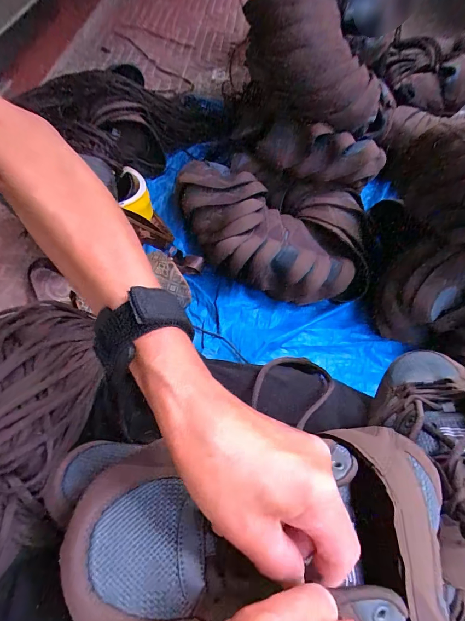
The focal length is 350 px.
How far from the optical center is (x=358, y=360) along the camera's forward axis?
750mm

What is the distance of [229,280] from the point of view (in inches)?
30.96

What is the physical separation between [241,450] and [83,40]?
4.672 feet

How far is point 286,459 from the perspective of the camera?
158mm

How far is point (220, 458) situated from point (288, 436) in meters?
0.037

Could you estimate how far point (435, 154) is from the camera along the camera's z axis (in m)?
0.661

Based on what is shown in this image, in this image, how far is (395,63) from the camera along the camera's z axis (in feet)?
3.106

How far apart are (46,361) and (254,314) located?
1.734 feet

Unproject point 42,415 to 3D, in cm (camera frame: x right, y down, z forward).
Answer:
(-14.9, 8.2, 27.1)

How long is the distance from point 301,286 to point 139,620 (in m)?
0.659

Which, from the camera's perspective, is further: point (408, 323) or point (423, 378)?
point (408, 323)

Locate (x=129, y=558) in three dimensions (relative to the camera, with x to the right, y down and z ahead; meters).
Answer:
(-0.057, 0.137, 0.191)

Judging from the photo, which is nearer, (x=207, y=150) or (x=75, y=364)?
(x=75, y=364)

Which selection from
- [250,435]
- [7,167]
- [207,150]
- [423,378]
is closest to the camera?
[250,435]

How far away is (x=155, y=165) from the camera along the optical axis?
3.378ft

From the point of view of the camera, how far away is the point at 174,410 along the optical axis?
16.3 cm

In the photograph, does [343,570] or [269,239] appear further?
[269,239]

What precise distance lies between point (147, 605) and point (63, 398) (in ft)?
0.541

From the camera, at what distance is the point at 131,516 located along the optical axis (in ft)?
0.668

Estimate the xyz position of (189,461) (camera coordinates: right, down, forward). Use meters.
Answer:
(-0.020, 0.068, 0.156)

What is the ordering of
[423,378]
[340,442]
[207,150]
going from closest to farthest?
[340,442]
[423,378]
[207,150]

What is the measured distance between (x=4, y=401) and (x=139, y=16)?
1206 mm

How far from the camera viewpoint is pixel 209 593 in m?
0.184
